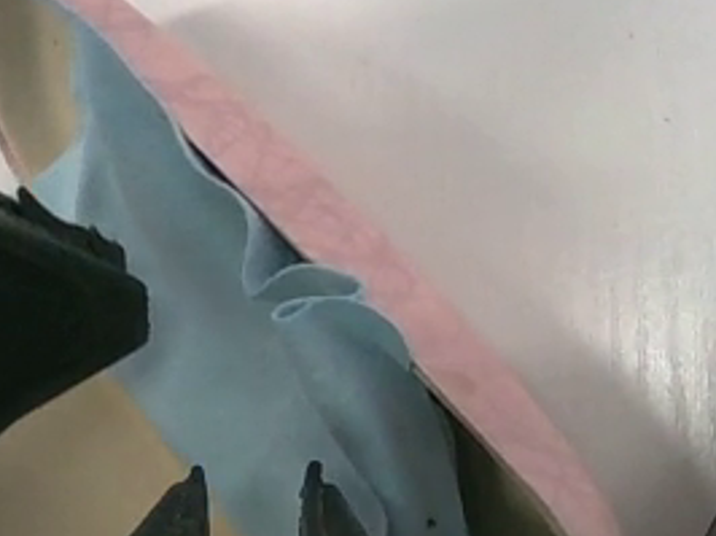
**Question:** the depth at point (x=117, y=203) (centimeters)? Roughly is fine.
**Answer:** Point (x=117, y=203) sits about 18 cm away.

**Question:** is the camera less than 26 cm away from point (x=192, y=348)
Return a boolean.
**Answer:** True

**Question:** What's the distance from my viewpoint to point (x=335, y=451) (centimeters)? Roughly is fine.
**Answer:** Around 16 cm.

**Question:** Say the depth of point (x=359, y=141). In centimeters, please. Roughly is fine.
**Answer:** I'd say 20 cm.

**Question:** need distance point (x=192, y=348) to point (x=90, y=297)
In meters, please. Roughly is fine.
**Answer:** Roughly 0.03 m in a straight line.

